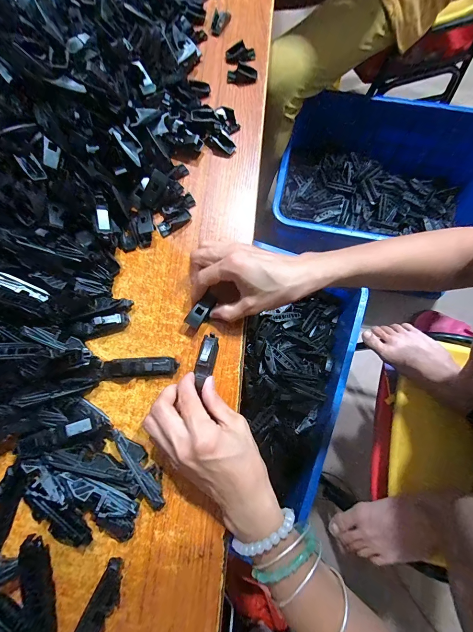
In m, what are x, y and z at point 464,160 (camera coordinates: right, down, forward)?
(0.647, -0.441, 0.810)

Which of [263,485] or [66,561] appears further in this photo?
[66,561]

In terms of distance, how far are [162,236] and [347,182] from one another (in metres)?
0.605

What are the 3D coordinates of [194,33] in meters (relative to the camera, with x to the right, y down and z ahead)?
(-0.061, -0.405, 0.410)

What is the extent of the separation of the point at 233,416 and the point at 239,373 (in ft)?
0.172

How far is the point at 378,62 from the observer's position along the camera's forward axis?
74.3 cm

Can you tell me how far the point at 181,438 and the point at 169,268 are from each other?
0.187 metres

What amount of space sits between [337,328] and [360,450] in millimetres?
389

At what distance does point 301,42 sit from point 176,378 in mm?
638

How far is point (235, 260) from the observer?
0.260m

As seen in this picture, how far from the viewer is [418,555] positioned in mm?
397

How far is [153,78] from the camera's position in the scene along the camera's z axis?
344mm

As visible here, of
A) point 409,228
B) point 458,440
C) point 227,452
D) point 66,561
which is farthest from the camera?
point 409,228

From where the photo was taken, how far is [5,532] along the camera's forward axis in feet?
0.875

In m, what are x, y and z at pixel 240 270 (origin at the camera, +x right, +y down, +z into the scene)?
(0.003, -0.042, 0.262)

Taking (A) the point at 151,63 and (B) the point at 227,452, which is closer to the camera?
(B) the point at 227,452

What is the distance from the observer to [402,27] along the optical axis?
585mm

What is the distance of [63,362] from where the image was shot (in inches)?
11.23

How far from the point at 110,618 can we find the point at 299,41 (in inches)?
33.34

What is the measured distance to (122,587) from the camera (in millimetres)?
255

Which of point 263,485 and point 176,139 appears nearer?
point 263,485

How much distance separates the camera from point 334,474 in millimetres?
800

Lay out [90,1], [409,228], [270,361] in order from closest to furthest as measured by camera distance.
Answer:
[90,1] < [270,361] < [409,228]
